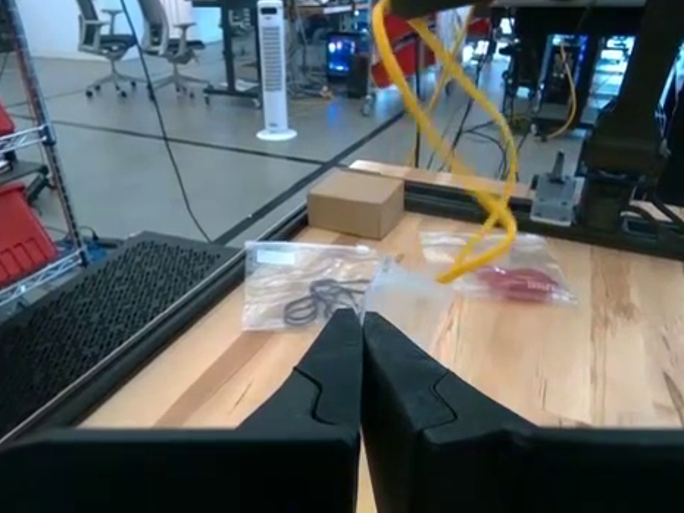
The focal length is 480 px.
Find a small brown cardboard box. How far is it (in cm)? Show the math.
Location: (358, 199)
Edge pixels: (308, 195), (402, 211)
Size in the image = √((402 − 308)² + (211 − 195)²) = 95 px
Real size ≈ 13.5 cm
Depth = focal length × real size / size in the image = 480 × 13.5 / 95 = 68.2 cm
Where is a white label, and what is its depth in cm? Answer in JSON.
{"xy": [266, 256], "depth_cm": 56.6}
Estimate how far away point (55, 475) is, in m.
0.035
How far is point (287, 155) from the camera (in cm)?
341.5
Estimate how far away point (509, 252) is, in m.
0.593
